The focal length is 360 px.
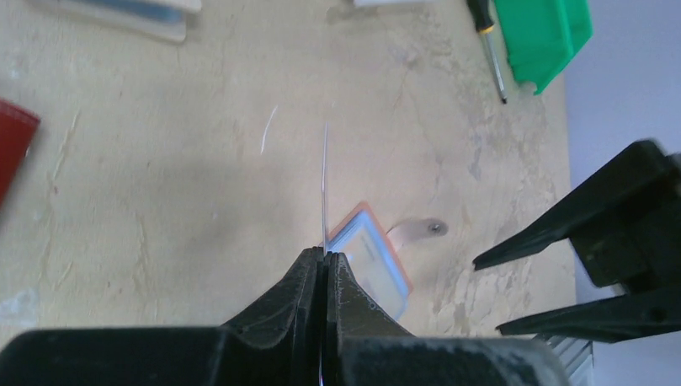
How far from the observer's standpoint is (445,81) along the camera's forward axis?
40.1 centimetres

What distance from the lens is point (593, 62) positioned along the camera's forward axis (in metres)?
0.678

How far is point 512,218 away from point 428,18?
0.936 ft

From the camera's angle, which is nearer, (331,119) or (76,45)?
(76,45)

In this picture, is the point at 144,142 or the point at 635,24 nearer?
the point at 144,142

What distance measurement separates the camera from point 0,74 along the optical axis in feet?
0.531

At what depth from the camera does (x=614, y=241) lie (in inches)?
8.84

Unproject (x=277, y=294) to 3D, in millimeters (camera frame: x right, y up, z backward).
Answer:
(-16, -26, -94)

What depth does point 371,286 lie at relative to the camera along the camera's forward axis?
293mm

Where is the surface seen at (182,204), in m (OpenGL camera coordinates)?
(-0.092, -0.007, -0.210)

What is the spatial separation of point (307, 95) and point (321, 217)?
0.304 ft

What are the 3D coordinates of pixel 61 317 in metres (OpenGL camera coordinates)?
(-0.133, -0.059, -0.171)

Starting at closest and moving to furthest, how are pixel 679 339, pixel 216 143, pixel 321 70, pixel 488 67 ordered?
pixel 216 143, pixel 321 70, pixel 488 67, pixel 679 339

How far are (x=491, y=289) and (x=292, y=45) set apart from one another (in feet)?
1.208

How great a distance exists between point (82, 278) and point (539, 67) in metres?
0.547

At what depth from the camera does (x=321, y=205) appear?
0.279 meters

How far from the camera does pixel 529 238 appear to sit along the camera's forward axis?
23.2 centimetres

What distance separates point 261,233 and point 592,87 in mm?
724

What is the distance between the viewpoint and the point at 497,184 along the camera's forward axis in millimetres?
473

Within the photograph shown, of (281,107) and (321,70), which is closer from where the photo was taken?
(281,107)

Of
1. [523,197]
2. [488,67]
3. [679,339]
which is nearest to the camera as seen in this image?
[488,67]

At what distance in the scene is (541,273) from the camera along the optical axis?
56.1cm

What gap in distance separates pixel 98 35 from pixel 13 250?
11.2 cm
